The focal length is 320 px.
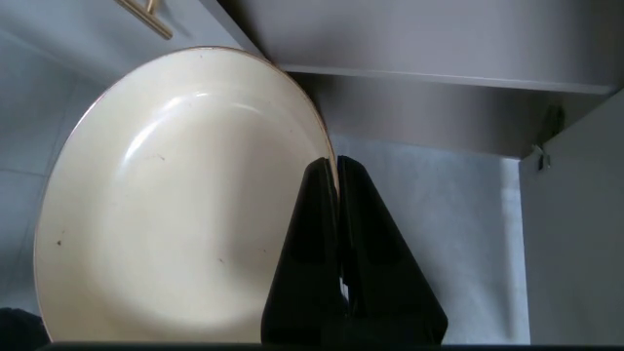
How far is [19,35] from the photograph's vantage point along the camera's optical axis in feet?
1.307

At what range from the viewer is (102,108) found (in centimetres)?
16.3

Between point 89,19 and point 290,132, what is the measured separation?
12.40 inches

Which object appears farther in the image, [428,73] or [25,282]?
[25,282]

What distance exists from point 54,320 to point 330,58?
41.0 cm

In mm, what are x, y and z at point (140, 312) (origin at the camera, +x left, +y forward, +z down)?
(84, 158, 68)

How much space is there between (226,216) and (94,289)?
0.239 feet

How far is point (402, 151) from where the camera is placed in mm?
752

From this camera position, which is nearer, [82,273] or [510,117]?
[82,273]

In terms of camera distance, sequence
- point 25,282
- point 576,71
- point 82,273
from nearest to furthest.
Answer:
1. point 82,273
2. point 576,71
3. point 25,282

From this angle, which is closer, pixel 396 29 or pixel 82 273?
pixel 82 273

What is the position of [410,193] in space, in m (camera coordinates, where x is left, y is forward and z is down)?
(-0.239, 0.755, 0.042)

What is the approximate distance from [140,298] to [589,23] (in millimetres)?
492

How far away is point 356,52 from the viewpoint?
438 millimetres

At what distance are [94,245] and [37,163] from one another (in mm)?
562

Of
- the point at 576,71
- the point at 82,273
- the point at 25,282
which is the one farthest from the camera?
the point at 25,282

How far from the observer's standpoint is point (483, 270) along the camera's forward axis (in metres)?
0.693

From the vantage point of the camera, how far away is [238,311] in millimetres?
154

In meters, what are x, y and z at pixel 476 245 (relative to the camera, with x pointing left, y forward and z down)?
(-0.366, 0.700, 0.153)

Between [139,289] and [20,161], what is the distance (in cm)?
57.5

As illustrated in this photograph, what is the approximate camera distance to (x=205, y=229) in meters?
0.165

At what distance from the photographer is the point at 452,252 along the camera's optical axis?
0.715m

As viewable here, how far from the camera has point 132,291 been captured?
0.161 meters
